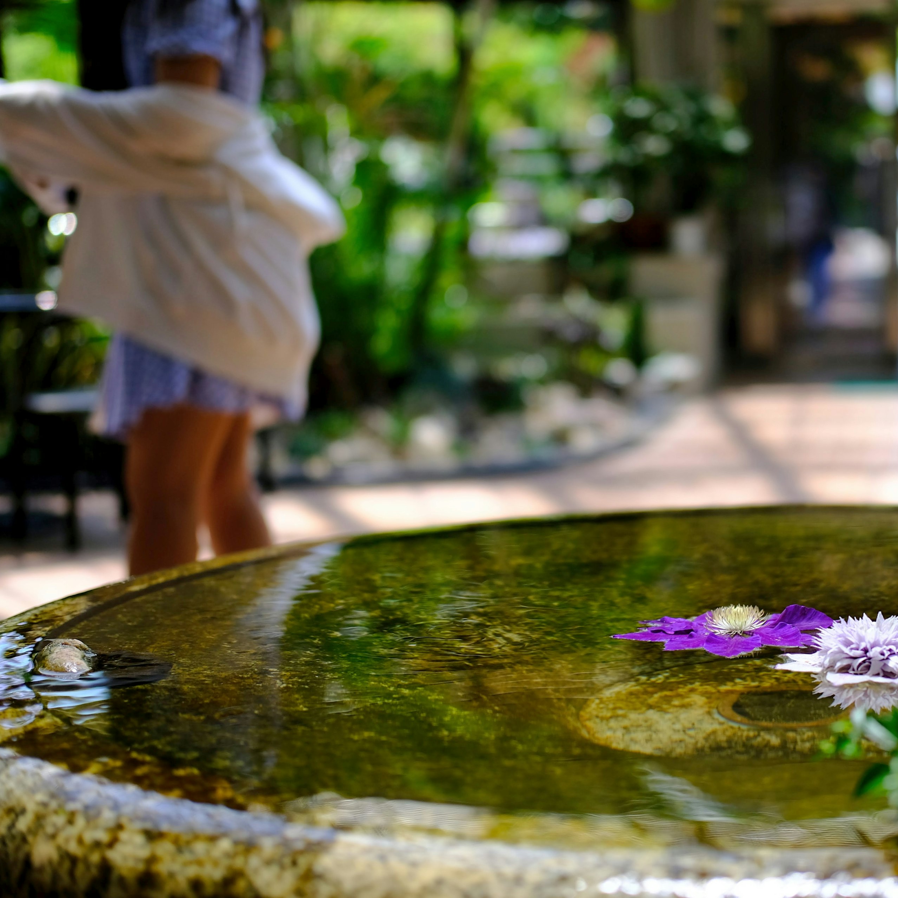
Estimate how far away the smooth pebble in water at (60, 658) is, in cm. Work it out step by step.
Opposite edges: (32, 656), (96, 658)
True size ≈ 4.1 cm
Size in pixels = √((96 - 32)² + (658 - 656)²) = 64 px
Focal length ≈ 1480 px
Depth = focal length × true size / size in pixels = 1480 × 4.1 / 64 = 94.8 cm
